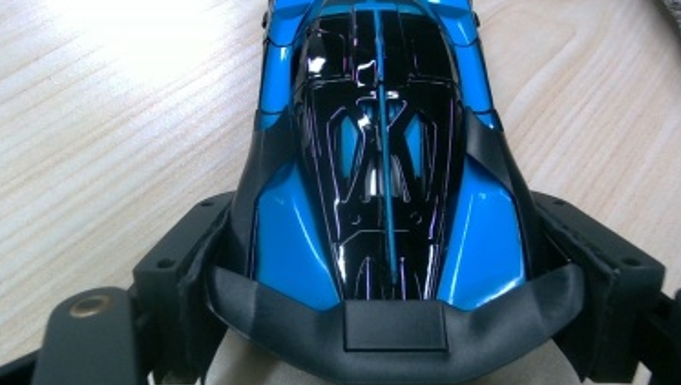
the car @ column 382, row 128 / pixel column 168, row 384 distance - 60 mm
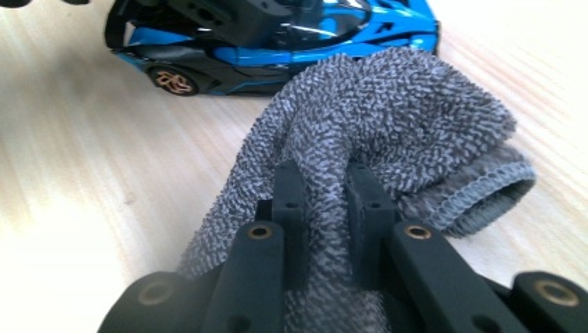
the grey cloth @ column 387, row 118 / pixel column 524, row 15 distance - 122 mm
